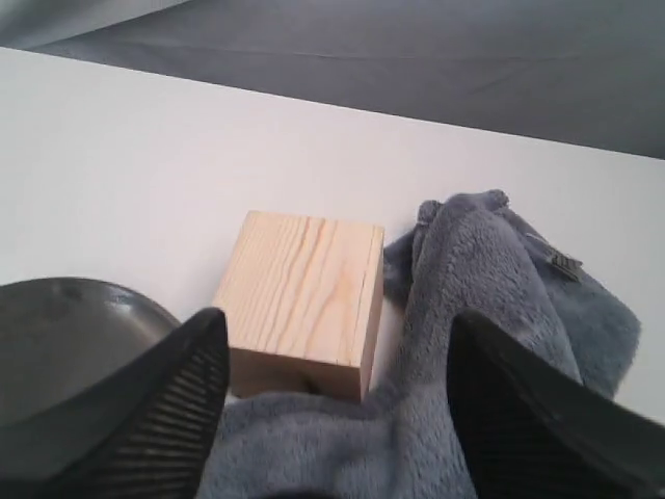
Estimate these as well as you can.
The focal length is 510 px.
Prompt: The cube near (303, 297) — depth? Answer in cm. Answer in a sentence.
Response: Looking through the camera, the cube near (303, 297) is about 24.5 cm away.

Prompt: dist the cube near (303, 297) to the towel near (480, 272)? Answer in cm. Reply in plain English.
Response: Straight-line distance, the cube near (303, 297) to the towel near (480, 272): 10.2 cm.

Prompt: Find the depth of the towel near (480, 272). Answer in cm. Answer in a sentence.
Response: The z-distance from the camera to the towel near (480, 272) is 28.1 cm.

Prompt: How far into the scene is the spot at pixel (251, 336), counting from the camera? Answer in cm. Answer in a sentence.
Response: The spot at pixel (251, 336) sits 23.5 cm from the camera.

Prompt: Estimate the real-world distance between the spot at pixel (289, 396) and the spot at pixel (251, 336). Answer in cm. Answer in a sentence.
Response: The actual distance between the spot at pixel (289, 396) and the spot at pixel (251, 336) is close to 3.3 cm.

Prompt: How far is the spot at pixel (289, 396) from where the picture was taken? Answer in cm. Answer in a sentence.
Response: By my estimate, the spot at pixel (289, 396) is 23.8 cm from the camera.

